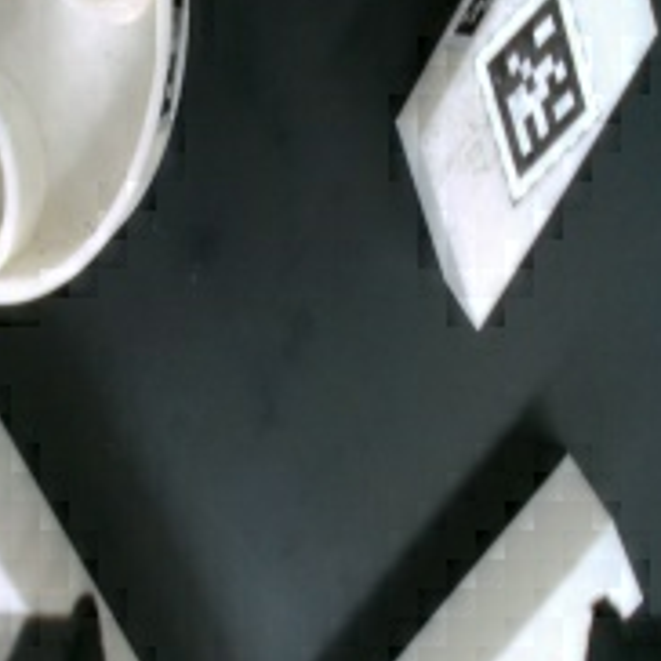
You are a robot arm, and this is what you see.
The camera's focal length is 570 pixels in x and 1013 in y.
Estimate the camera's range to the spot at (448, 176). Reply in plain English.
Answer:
The range from the camera to the spot at (448, 176) is 6.1 inches.
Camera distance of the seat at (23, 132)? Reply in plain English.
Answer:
The range from the camera to the seat at (23, 132) is 6.4 inches.
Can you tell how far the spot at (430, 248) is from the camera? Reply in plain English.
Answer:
In this image, the depth of the spot at (430, 248) is roughly 7.7 inches.
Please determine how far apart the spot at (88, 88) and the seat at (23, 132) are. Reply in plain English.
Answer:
distance from the spot at (88, 88) to the seat at (23, 132) is roughly 0.8 inches
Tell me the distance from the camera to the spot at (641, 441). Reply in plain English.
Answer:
As far as I can tell, the spot at (641, 441) is 8.3 inches from the camera.
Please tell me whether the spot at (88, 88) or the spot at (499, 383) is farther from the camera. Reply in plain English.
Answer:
Of the spot at (88, 88) and the spot at (499, 383), the camera is farther from the spot at (499, 383).
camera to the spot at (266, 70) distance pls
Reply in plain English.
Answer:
The distance from the camera to the spot at (266, 70) is 7.2 inches.
